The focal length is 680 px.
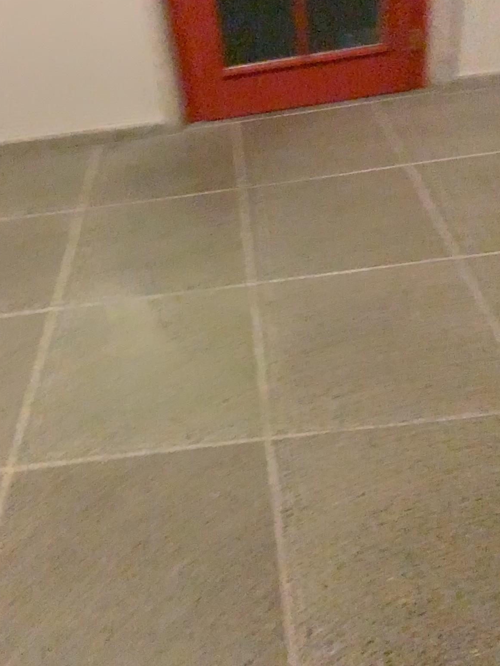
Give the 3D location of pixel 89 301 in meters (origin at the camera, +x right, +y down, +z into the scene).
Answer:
(-0.55, -0.11, 2.31)

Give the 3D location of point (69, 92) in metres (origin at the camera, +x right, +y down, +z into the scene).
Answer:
(-0.86, -1.15, 3.20)

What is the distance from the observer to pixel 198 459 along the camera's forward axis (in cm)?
173

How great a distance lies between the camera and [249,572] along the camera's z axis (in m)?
1.48

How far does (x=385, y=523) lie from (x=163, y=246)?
139 cm

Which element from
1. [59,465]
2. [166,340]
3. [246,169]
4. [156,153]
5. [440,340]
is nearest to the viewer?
[59,465]

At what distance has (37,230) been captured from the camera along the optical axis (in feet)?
8.98

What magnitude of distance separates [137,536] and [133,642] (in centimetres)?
25

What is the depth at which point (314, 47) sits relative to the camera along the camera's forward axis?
3197 mm

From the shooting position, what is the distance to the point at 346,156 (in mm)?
2930

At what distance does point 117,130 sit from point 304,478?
2.31 metres

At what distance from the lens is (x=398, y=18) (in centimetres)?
309

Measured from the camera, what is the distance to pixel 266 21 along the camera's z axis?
311 centimetres

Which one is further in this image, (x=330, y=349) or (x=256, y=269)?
(x=256, y=269)

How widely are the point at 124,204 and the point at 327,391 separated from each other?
1.39m

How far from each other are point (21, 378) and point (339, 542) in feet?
3.55

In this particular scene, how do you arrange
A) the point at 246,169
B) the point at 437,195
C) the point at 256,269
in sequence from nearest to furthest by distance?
the point at 256,269 → the point at 437,195 → the point at 246,169

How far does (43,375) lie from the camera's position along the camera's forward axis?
204cm

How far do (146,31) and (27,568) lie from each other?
2460mm

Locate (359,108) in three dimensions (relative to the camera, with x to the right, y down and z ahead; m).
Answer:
(0.53, -1.09, 3.28)

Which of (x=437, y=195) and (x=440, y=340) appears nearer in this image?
(x=440, y=340)

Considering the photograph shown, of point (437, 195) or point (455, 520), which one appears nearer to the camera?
point (455, 520)

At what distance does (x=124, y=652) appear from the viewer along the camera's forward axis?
1.37 meters
